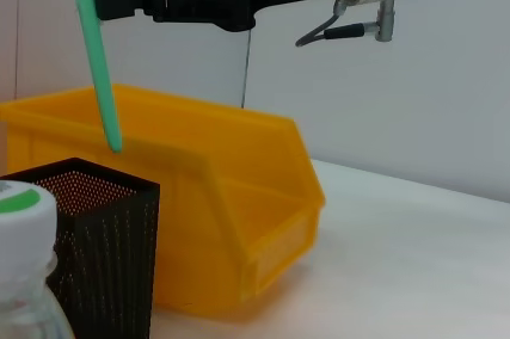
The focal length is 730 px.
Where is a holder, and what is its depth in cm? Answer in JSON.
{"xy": [98, 269], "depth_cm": 39.3}
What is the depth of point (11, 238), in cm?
18.6
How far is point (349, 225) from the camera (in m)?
0.70
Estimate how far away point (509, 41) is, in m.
0.80
